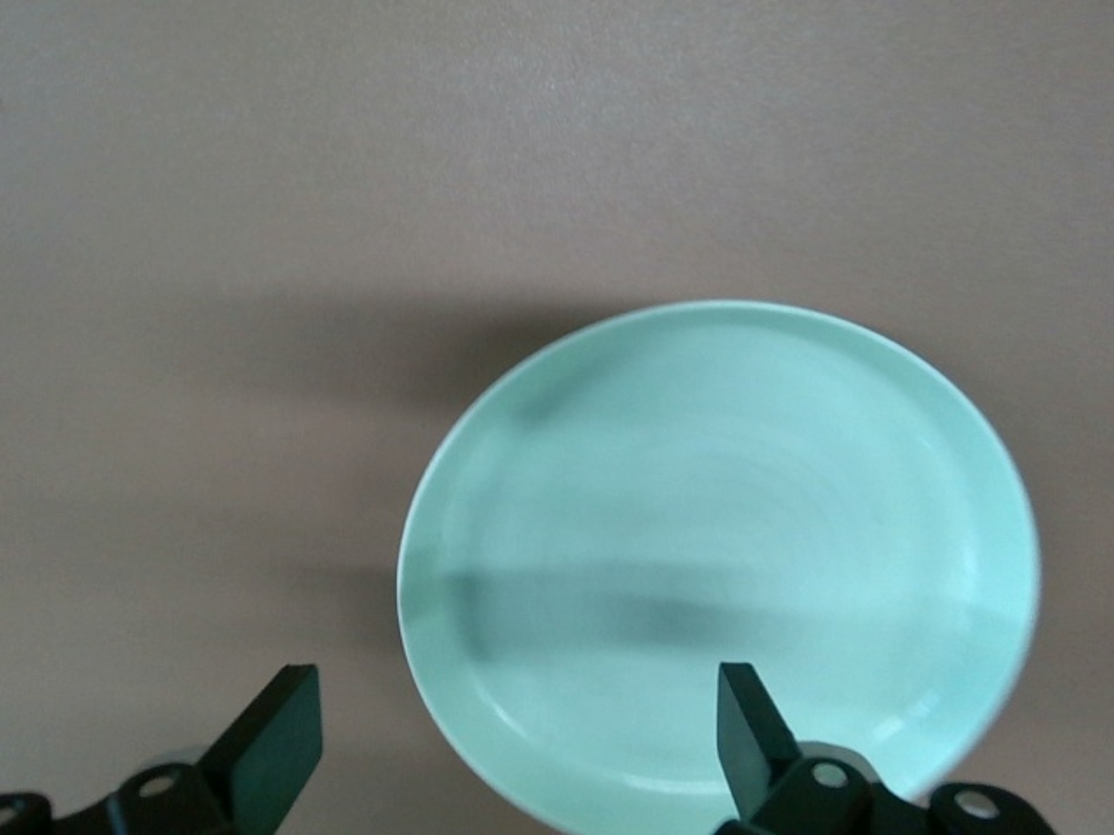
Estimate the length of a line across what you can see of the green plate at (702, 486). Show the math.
True span ~ 19.2 cm
Opposite edges: (401, 619), (1028, 508)
Apparent span = sqrt((1028 - 401)**2 + (619 - 508)**2) = 637 px
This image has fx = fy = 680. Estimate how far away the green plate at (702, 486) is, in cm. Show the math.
Depth = focal length * true span / apparent span = 680 * 19.2 / 637 = 20.5 cm
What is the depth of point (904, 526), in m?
0.21
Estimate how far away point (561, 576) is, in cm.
21.9
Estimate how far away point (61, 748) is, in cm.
25.5
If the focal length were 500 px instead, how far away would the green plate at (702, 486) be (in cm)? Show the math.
Depth = focal length * true span / apparent span = 500 * 19.2 / 637 = 15.1 cm
